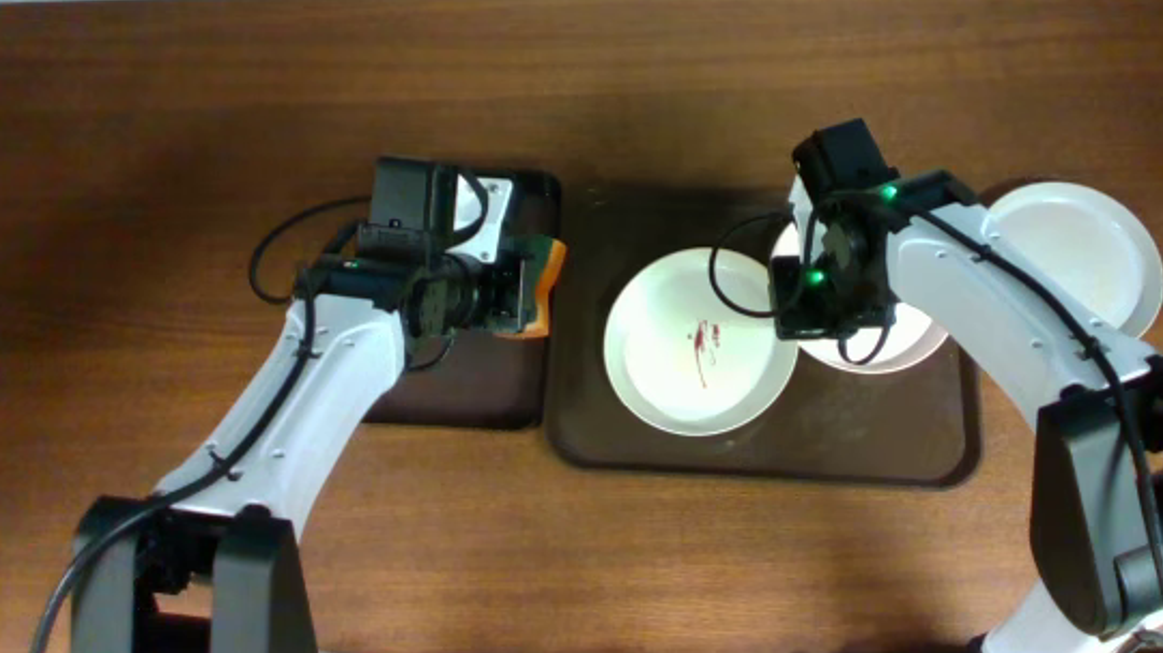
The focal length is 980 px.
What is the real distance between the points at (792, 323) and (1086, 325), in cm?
30.0
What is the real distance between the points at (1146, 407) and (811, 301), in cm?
32.8
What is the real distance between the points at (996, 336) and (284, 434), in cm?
38.0
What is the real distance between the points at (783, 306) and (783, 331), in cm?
2.1
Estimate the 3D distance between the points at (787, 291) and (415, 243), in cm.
30.4
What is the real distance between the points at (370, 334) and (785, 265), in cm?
36.4
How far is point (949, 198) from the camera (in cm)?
62.9
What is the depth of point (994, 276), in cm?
55.8
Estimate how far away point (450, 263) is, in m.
0.739
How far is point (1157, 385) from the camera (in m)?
0.483
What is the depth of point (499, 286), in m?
0.779
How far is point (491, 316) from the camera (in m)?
0.783
